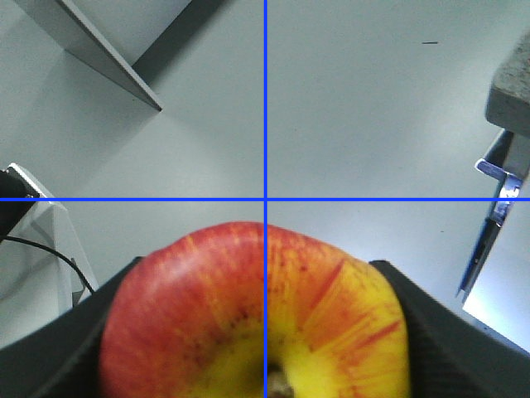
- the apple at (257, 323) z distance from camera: 8.4 centimeters
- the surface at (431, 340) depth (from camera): 7.9 centimeters
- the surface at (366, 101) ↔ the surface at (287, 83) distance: 28.8 centimeters
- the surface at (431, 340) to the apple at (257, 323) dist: 3.4 centimeters
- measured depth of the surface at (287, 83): 142.9 centimeters
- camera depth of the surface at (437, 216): 106.5 centimeters
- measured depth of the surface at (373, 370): 8.1 centimeters
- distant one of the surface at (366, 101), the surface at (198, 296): the surface at (366, 101)
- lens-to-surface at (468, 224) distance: 103.5 centimeters
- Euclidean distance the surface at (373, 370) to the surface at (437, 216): 107.5 centimeters
